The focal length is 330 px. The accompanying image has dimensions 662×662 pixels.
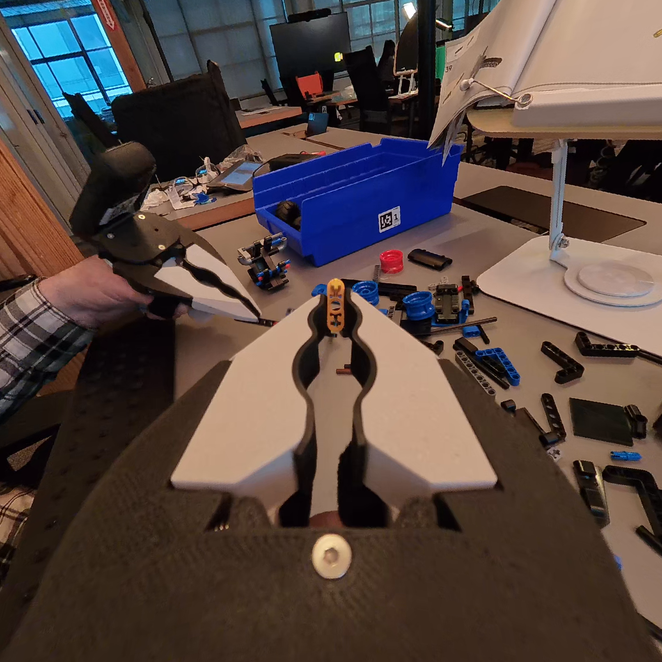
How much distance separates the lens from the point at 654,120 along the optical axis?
8.81 inches

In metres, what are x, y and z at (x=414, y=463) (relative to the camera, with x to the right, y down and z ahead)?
(0.017, 0.027, 0.067)

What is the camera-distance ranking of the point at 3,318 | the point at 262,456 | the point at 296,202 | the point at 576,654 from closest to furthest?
the point at 576,654 → the point at 262,456 → the point at 3,318 → the point at 296,202

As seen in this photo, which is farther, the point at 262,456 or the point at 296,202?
the point at 296,202

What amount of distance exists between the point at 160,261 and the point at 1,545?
0.31 metres

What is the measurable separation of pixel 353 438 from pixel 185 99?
4.018 ft

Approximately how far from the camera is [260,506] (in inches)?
2.34

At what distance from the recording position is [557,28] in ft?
0.89

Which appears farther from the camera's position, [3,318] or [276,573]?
[3,318]

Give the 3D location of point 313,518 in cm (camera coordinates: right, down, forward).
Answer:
(-1.1, 12.3, 21.9)

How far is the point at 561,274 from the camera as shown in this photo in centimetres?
36.7

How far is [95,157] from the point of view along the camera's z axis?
0.25 meters

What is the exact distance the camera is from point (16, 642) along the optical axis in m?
0.05

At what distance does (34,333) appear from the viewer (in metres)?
0.34

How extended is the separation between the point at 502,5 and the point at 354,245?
29.6cm

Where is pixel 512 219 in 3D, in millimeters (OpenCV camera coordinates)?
(285, -175, 511)

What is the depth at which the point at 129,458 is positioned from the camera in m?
0.07

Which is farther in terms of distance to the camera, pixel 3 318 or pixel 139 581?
pixel 3 318

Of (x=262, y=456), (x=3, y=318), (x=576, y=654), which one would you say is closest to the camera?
(x=576, y=654)

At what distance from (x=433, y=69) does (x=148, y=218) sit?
3.291ft

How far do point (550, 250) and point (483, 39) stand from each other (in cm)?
24.7

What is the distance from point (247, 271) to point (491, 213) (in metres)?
0.41

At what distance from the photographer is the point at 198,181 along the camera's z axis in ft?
2.82
